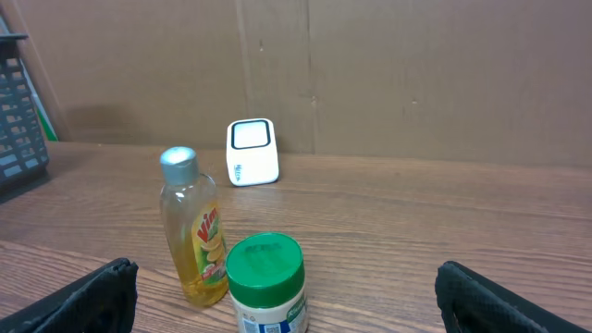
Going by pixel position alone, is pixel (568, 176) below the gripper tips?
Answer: No.
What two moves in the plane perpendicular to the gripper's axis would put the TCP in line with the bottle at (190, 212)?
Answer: 0.094 m left / 0.081 m down.
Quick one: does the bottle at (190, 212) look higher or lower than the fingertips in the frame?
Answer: Higher.
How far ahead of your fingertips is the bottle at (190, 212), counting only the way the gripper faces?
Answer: 0.157 m.
